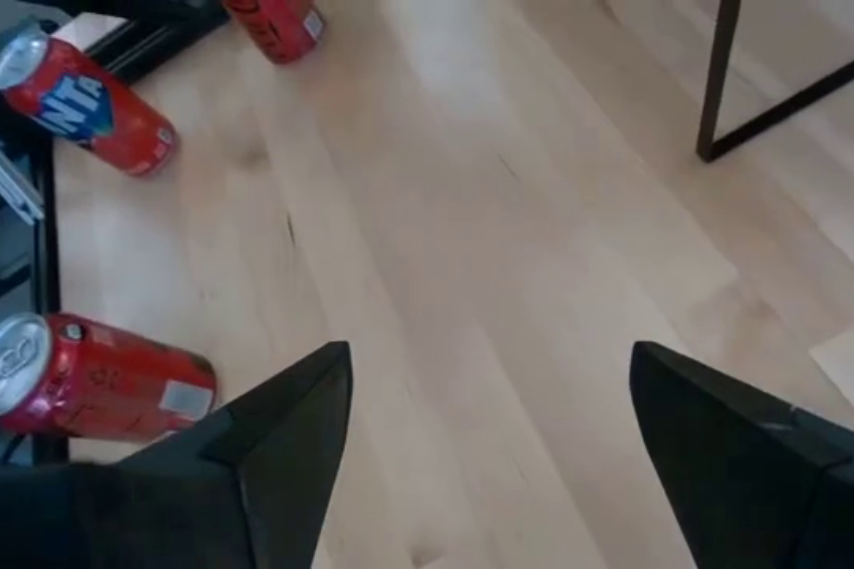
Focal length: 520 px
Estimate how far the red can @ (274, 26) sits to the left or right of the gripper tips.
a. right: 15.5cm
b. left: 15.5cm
b
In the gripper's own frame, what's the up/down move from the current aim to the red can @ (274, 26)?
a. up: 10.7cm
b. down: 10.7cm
a
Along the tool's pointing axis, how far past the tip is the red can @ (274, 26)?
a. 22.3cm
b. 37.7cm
b
